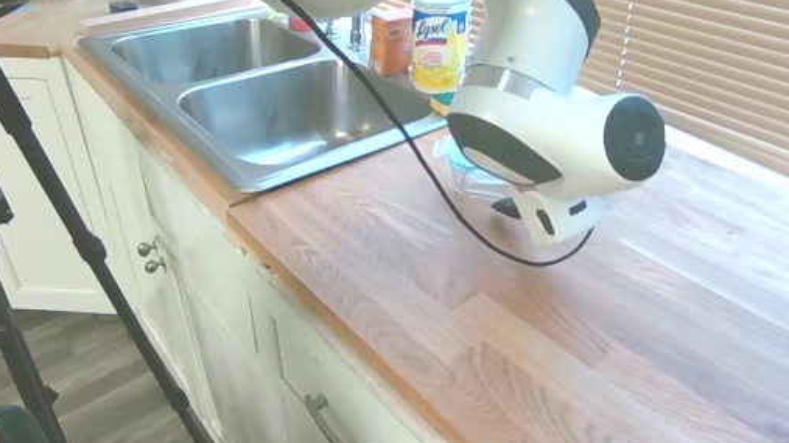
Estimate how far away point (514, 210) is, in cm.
74.8
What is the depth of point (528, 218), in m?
0.700
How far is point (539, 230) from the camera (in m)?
0.686
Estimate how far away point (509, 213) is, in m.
0.766
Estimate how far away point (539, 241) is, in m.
0.696
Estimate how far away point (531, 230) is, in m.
0.705
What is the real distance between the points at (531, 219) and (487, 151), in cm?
21.5
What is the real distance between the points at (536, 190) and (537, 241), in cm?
12.0
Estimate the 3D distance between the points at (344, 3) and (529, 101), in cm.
19.1
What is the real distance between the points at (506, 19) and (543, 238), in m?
0.269
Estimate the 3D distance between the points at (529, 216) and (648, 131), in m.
0.231
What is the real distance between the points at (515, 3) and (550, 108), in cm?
9.6
